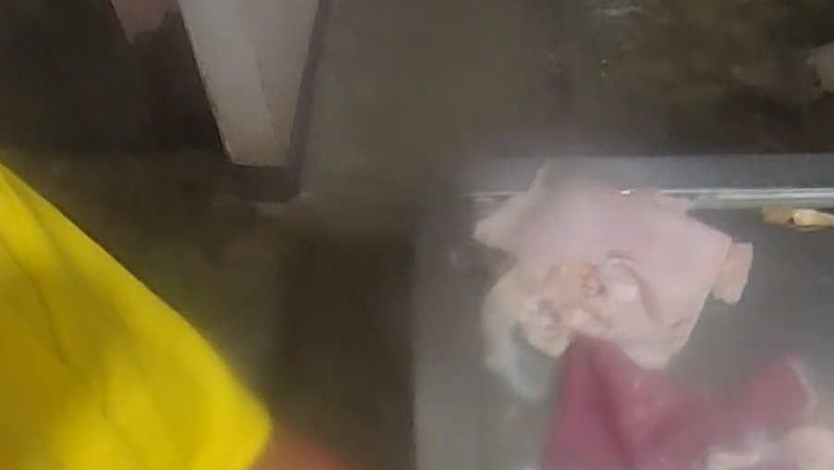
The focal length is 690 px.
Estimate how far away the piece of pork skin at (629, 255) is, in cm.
66.5
